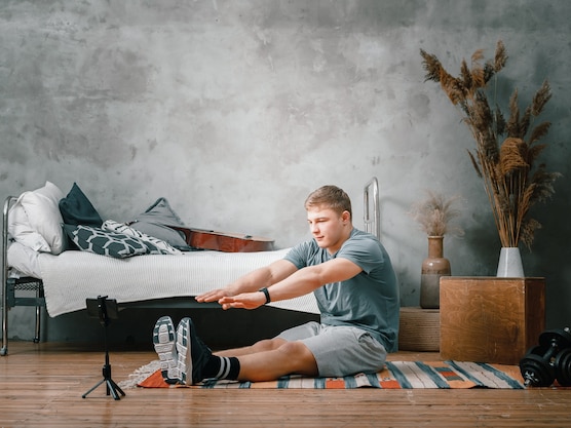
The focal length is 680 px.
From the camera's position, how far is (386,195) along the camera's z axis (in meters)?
4.37

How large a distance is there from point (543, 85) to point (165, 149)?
2334 millimetres

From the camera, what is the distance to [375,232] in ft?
12.9

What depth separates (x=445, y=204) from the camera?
4.12 m

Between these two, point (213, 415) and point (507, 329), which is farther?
point (507, 329)

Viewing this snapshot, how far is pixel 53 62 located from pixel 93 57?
10.1 inches

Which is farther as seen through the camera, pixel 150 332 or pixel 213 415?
pixel 150 332

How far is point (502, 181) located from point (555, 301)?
92 cm

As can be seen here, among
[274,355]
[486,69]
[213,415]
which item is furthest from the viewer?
[486,69]

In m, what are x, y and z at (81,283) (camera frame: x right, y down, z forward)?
(-1.05, 0.36, 3.54)

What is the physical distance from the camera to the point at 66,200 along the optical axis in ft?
12.9

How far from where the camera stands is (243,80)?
14.5 ft

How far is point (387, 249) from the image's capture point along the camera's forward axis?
4365 millimetres

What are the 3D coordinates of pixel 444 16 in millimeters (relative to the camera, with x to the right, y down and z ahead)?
(1023, -1271, 4386)

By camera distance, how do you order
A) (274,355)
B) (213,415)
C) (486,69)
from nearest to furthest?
(213,415), (274,355), (486,69)

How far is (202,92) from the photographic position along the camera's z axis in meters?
4.43

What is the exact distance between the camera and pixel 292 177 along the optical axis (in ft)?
14.4

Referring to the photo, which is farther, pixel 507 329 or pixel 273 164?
pixel 273 164

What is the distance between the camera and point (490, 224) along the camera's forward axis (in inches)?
171

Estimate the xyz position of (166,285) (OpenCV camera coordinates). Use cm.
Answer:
(-61, 37, 353)

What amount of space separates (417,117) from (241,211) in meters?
1.28

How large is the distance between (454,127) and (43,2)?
2.76 m

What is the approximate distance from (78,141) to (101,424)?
108 inches
